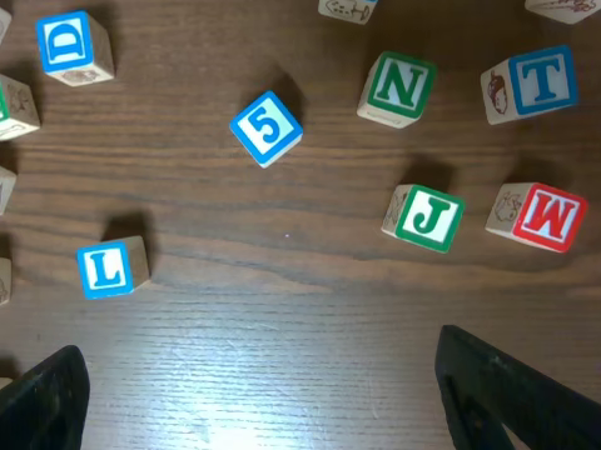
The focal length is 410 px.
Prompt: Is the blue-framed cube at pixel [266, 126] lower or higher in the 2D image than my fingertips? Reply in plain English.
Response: The blue-framed cube at pixel [266, 126] is higher in the 2D image.

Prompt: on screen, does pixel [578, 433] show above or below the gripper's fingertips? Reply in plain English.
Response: Pixel [578, 433] appears below the gripper's fingertips in the picture.

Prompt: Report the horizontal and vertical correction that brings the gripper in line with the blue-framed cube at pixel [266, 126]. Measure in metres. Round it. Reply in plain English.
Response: 0.01 m to the right and 0.03 m up, then it's aligned.

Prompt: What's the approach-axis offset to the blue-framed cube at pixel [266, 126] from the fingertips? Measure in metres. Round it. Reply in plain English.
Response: About 0.15 m along the axis.

